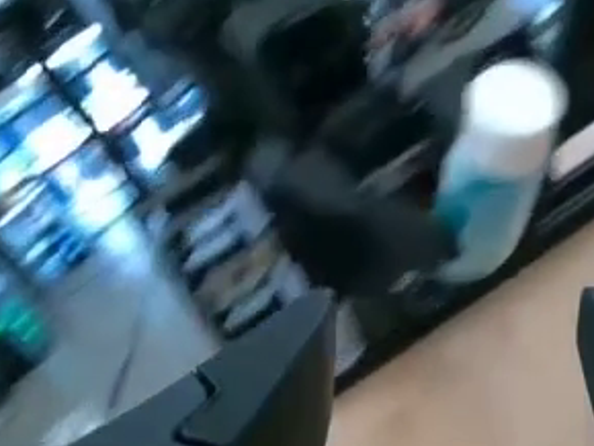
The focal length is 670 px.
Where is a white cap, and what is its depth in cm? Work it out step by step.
Position in the image: (517, 88)
Endpoints: (463, 102), (555, 130)
Size in the image = √((555 - 463)² + (130 - 102)²) = 96 px
Physical size ≈ 2.3 cm
Distance from the camera = focal length · physical size / size in the image = 670 · 2.3 / 96 = 16.1 cm
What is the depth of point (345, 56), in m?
0.28
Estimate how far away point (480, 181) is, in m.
0.17
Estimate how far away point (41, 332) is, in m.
4.29
